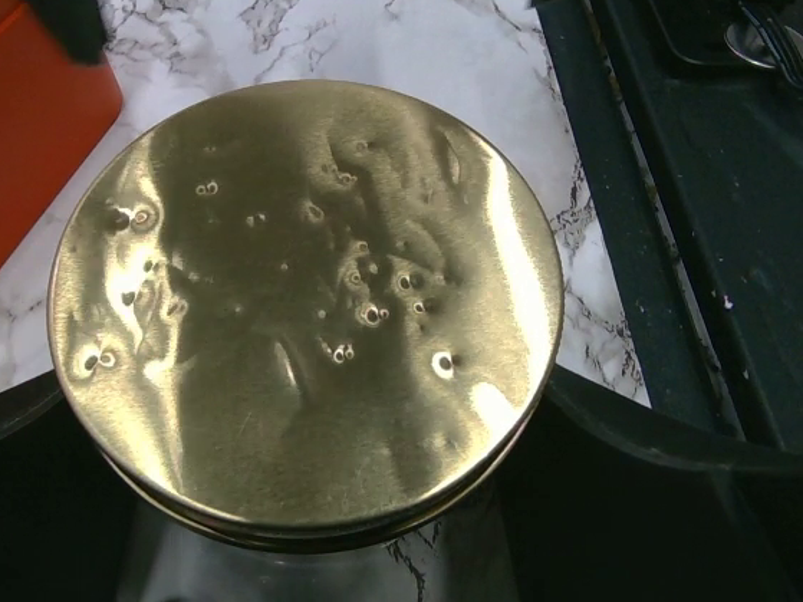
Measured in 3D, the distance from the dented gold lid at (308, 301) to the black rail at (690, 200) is 0.157 m.
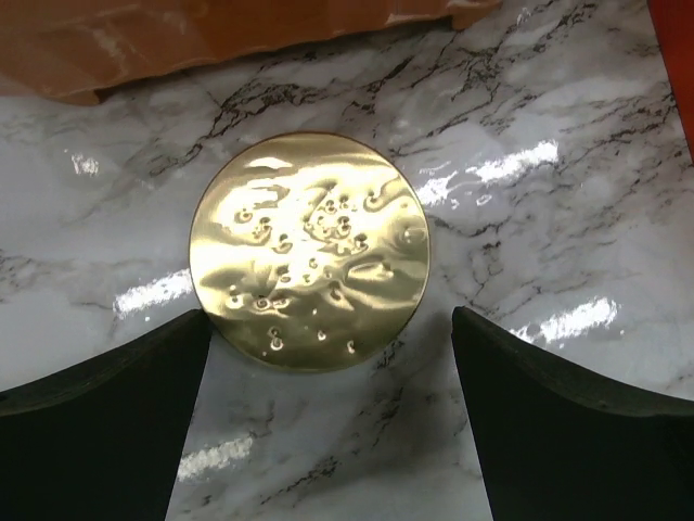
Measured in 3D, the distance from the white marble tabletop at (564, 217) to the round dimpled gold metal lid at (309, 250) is 0.096 m.
